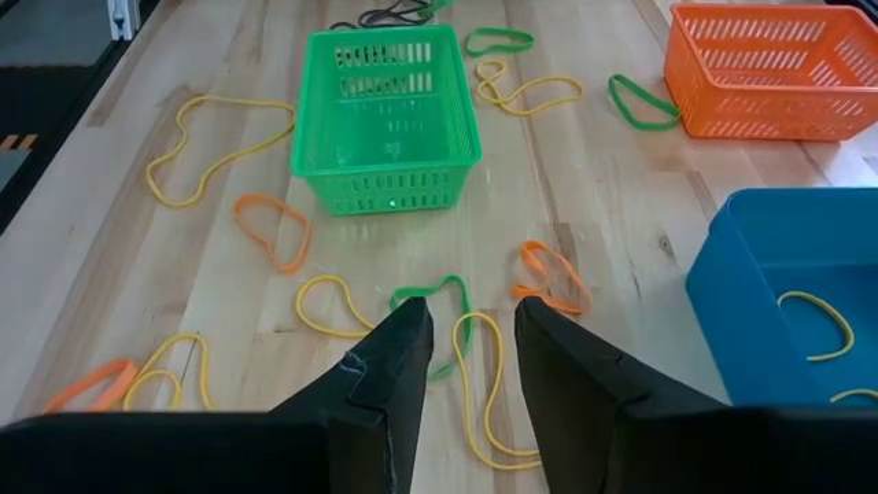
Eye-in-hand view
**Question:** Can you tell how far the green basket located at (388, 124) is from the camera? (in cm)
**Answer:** 36.2 cm

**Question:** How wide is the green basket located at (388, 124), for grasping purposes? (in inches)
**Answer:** 4.4 in

